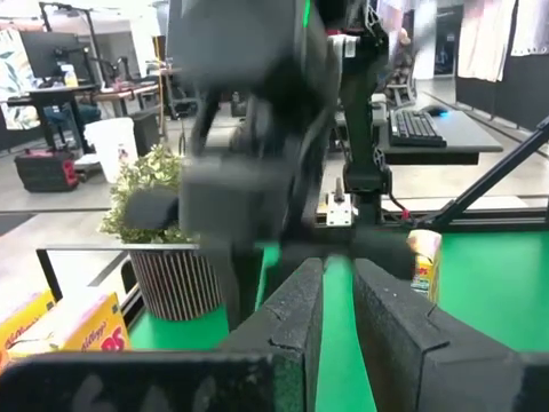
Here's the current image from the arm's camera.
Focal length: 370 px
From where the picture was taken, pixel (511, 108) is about 4.27 m away.
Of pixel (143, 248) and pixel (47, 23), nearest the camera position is pixel (143, 248).
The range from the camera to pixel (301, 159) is 0.20 m.
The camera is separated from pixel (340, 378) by 0.41 m.
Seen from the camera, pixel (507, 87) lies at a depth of 4.41 m.
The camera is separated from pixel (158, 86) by 5.02 m.
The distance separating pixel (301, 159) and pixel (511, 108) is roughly 5.11 m.
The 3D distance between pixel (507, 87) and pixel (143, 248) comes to 5.23 m.
